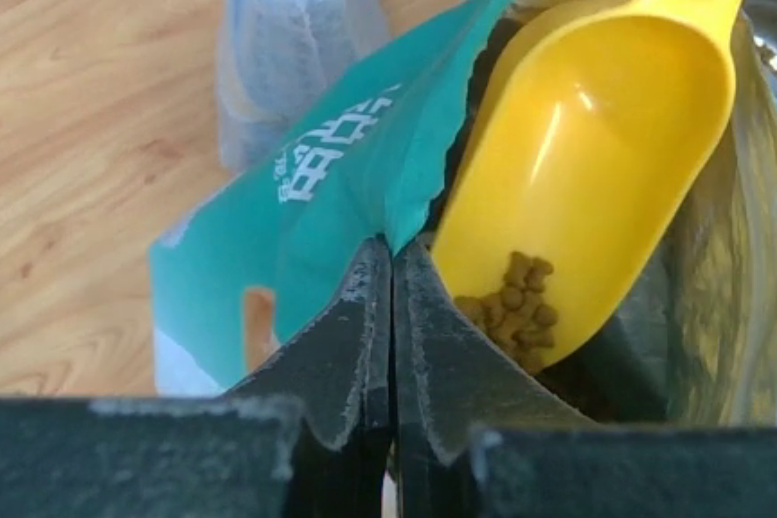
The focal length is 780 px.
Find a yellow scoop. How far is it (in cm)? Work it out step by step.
Location: (612, 87)
Edge pixels: (505, 49), (703, 165)
Apparent size = √((703 − 505)² + (165 − 49)²) = 229 px
Actual size ≈ 5.8 cm
Depth = focal length × actual size / apparent size = 780 × 5.8 / 229 = 19.8 cm
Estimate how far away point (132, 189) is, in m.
0.499
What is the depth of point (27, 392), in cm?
47.8
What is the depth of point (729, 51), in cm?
17.7
